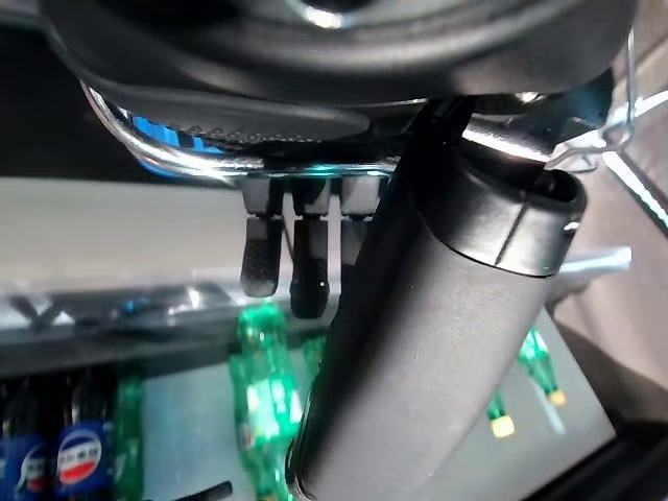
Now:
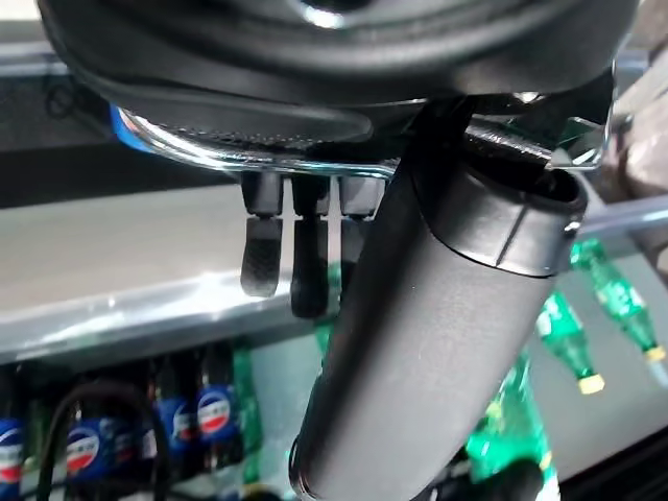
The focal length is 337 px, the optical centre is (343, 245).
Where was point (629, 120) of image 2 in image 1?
hidden
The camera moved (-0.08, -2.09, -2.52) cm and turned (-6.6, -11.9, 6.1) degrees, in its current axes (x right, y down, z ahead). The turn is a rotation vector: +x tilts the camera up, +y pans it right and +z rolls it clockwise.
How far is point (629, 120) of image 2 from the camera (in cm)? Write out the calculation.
In image 1: hidden, so can't triangulate
Estimated depth ≈ 73.7 cm
